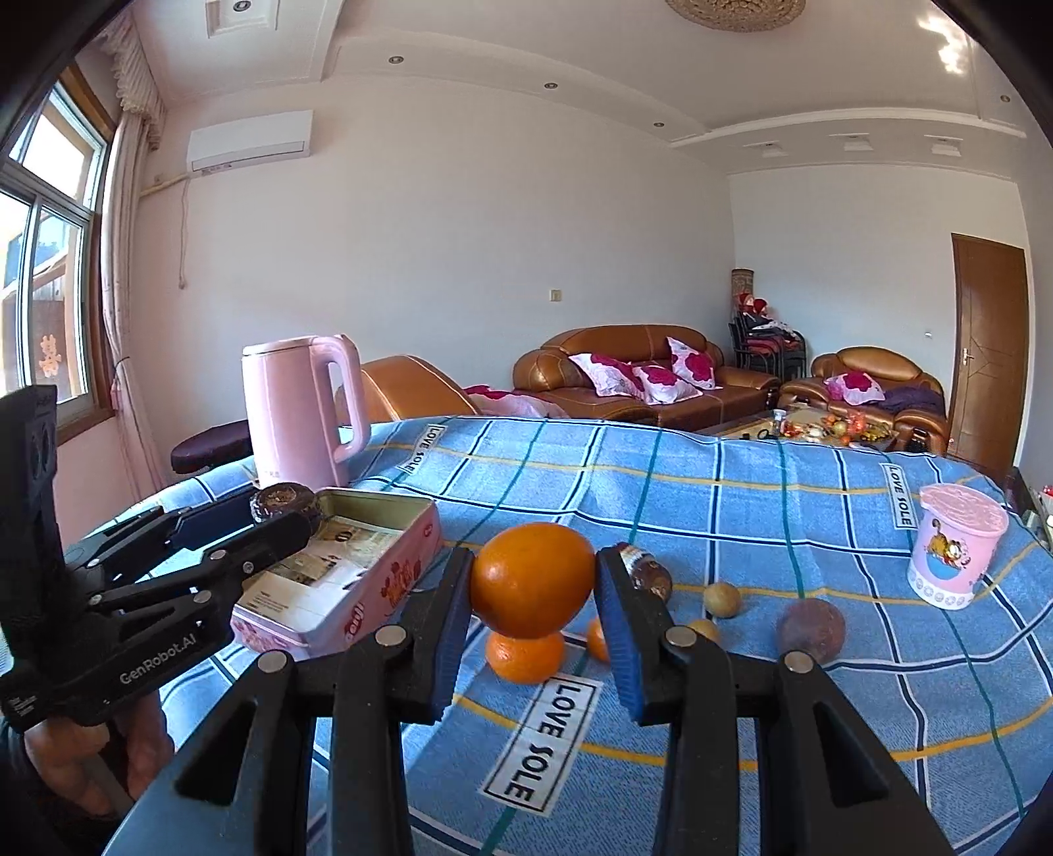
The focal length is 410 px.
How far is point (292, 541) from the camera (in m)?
0.16
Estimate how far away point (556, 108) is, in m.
2.36
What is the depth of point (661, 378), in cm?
255.8
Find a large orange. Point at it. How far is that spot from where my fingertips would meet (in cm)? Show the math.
Where the fingertips would meet: at (534, 564), depth: about 12.9 cm
Large orange: at (532, 575), depth: about 10.3 cm
Ahead = object depth - fingertip depth = 10.3 - 12.9 = -2.6 cm
Right of the fingertips: about -0.1 cm
Down from the fingertips: about -0.4 cm
Distance = sqrt(ahead^2 + right^2 + down^2) = sqrt((-2.6)^2 + (-0.1)^2 + (-0.4)^2) = 2.6 cm
